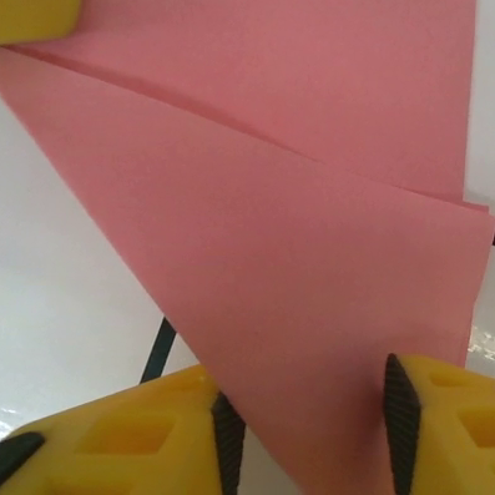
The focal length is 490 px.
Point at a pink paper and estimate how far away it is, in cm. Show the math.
Location: (307, 21)
Edges: (81, 21), (471, 48)
Span in the image = √((471 - 81)² + (48 - 21)²) = 391 px
Actual span ≈ 9.1 cm
Depth = focal length · actual span / span in the image = 490 · 9.1 / 391 = 11.4 cm
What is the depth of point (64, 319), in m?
0.110
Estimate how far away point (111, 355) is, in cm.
10.9
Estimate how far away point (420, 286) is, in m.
0.108
